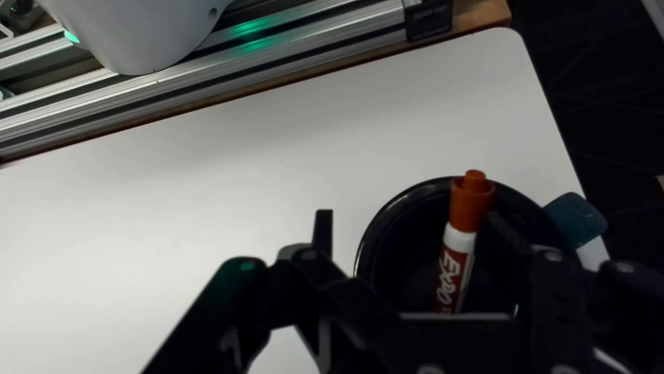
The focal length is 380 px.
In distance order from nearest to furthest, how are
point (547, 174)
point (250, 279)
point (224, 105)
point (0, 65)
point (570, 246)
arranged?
point (250, 279) → point (570, 246) → point (547, 174) → point (224, 105) → point (0, 65)

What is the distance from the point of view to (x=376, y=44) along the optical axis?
1.074 ft

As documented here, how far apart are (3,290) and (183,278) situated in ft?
0.616

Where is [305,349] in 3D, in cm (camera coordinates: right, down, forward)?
(-2.1, 11.6, 27.3)

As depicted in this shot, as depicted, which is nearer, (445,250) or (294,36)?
(445,250)

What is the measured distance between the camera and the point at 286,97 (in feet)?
1.125

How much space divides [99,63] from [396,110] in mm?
274

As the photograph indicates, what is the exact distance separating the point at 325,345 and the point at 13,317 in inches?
14.98

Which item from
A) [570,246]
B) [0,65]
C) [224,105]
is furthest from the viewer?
[0,65]

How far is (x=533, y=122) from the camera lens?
284 mm

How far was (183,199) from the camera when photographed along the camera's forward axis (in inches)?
13.25

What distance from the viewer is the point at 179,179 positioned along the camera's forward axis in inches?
13.52

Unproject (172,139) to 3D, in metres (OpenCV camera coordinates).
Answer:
(-0.152, -0.046, 0.358)

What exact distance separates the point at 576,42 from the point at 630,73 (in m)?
0.162

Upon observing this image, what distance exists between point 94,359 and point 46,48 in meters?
0.304

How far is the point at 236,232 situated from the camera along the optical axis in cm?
31.5

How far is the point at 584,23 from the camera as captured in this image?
1090 millimetres

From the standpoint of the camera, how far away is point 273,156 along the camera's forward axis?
1.076ft

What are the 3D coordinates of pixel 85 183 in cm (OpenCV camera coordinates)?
(-24.0, -0.5, 36.8)

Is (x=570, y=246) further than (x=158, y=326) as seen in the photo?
No

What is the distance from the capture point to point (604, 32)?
3.494 feet

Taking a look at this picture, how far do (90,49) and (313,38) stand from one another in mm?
198

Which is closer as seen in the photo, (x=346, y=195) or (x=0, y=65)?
(x=346, y=195)
